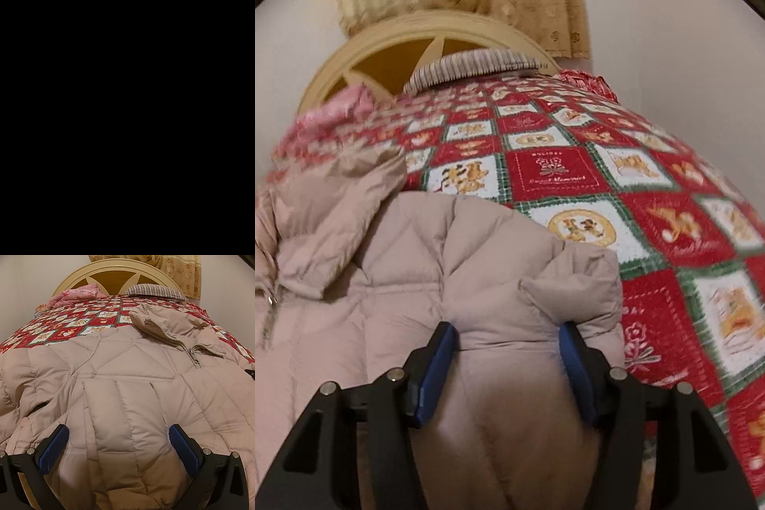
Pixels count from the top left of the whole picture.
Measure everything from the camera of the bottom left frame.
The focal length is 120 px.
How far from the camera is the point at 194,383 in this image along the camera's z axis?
0.12 m

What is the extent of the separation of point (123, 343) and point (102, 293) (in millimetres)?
1190

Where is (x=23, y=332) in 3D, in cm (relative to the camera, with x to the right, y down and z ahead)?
(-58.7, -30.6, 45.6)

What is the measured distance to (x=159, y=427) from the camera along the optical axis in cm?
8.8

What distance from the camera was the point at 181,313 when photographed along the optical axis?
0.26 metres

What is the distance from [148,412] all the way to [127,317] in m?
0.38

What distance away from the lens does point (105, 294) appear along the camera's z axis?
1196 millimetres

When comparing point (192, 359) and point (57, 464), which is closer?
point (57, 464)

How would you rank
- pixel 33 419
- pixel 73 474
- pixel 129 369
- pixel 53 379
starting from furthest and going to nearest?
pixel 129 369
pixel 53 379
pixel 33 419
pixel 73 474

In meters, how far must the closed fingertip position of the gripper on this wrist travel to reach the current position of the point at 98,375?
0.06

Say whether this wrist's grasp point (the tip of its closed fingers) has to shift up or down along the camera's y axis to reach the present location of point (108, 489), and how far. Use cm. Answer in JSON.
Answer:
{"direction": "down", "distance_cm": 2.5}

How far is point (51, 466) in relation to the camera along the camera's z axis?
0.181 ft

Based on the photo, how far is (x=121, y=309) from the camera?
0.50 m

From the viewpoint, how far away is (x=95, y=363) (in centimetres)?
14.6

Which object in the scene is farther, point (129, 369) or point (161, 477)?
point (129, 369)

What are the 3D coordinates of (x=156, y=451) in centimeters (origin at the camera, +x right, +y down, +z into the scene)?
(2.2, 4.9, 7.4)

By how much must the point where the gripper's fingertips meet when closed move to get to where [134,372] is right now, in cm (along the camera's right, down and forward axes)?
(1.9, -5.5, 1.2)

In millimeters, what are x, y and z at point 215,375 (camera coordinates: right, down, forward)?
(118, -11, 131)

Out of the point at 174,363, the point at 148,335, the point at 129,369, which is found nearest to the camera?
the point at 129,369

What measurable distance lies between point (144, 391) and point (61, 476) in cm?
9.9

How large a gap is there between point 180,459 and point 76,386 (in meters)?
0.12

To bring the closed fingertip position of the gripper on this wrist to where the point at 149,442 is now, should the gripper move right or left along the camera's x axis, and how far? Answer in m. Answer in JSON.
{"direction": "right", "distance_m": 0.026}

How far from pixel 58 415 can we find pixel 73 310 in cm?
70.5

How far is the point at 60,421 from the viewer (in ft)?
0.30

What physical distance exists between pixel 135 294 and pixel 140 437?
1226 millimetres

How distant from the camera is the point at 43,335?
307 millimetres

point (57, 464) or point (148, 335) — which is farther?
point (148, 335)
